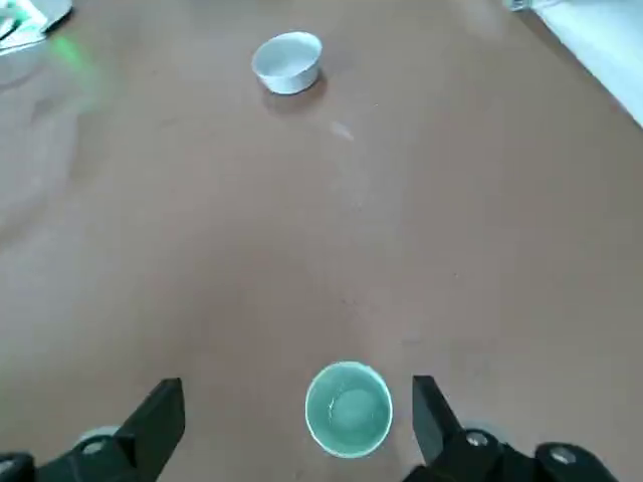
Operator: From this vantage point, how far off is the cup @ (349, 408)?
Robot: 15.5 inches
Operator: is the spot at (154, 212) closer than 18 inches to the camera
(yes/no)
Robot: no
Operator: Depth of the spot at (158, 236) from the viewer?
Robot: 22.7 inches
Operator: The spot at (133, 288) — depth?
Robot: 21.3 inches
